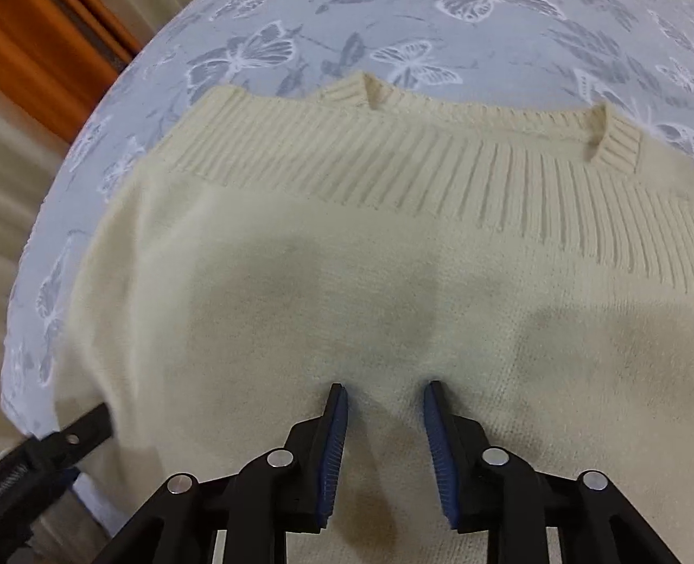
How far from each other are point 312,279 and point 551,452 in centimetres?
11.4

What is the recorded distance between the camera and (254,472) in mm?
69

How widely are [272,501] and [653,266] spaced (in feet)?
0.549

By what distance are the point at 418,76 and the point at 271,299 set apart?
17.2 centimetres

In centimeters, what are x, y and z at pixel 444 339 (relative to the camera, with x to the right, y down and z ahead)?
(3.5, 2.1, 11.7)

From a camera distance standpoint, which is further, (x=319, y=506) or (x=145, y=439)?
(x=145, y=439)

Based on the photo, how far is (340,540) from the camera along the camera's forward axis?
0.099m

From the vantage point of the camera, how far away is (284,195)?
15.7 centimetres

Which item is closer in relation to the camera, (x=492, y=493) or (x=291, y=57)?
(x=492, y=493)

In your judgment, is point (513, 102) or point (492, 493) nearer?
point (492, 493)

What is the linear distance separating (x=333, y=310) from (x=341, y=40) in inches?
9.24

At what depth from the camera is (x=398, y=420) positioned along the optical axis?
0.112 m

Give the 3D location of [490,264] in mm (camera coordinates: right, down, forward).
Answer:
(54, -8, 120)

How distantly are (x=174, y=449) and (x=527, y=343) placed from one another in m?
0.160

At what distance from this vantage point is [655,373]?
0.088 m

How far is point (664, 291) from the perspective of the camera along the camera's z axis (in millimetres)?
96

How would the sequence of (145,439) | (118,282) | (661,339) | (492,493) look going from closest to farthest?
1. (492,493)
2. (661,339)
3. (145,439)
4. (118,282)

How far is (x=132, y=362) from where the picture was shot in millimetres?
152

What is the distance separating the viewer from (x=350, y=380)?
121mm

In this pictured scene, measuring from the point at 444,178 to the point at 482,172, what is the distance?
0.060 ft

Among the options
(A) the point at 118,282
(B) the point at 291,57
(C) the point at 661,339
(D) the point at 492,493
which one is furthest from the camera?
(B) the point at 291,57

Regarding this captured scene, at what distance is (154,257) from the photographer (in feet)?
0.544

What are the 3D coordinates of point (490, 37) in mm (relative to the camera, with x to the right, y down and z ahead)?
(104, -197, 195)
